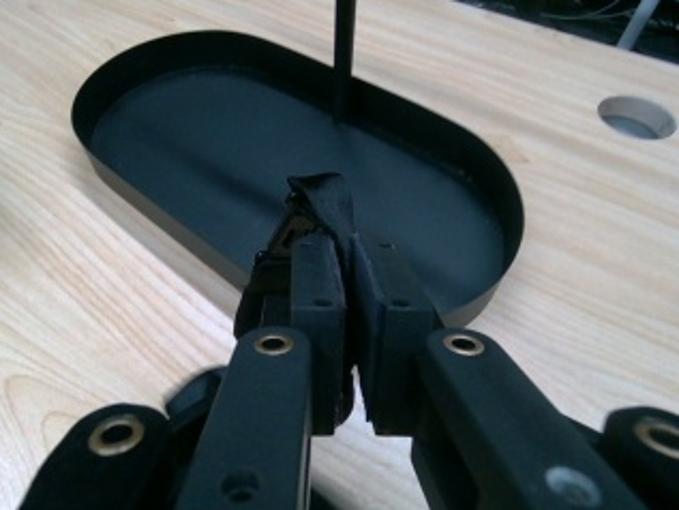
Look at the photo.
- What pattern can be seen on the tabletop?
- Wood grain
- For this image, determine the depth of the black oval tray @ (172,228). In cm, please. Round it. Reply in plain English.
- The black oval tray @ (172,228) is at a depth of 24 centimetres.
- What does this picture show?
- It shows a black gripper holding a dark item in front of a black, round-ended tray on a pale wooden table.
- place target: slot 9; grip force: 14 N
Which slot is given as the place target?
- Slot 9
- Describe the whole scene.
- A black gripper reaches in from the bottom of the view, holding something dark between its jaws. Beyond it, a black tray with rounded ends and a thin upright post sits on a light wooden surface. A round hole is visible in the surface on the right.
